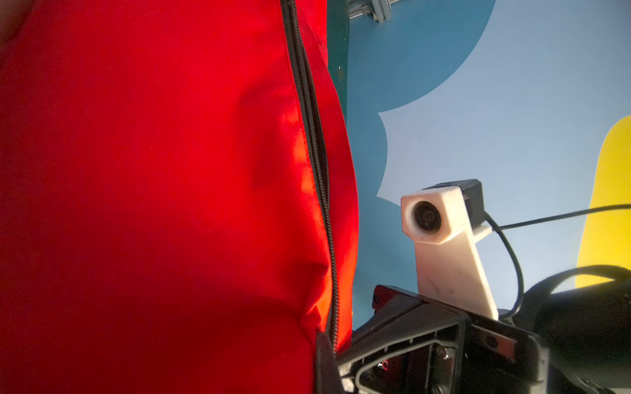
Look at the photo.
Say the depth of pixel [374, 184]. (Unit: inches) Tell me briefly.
Pixel [374, 184] has a depth from the camera of 24.7 in.

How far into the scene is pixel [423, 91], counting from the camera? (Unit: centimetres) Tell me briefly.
Relative to the camera, pixel [423, 91] sits at a depth of 54.3 cm.

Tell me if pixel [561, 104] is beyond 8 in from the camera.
Yes

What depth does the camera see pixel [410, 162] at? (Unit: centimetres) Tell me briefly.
The depth of pixel [410, 162] is 57.8 cm.

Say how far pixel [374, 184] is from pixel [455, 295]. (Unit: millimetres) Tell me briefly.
As the crow flies, pixel [374, 184] to pixel [455, 295] is 508 mm.

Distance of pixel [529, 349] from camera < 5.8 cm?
No

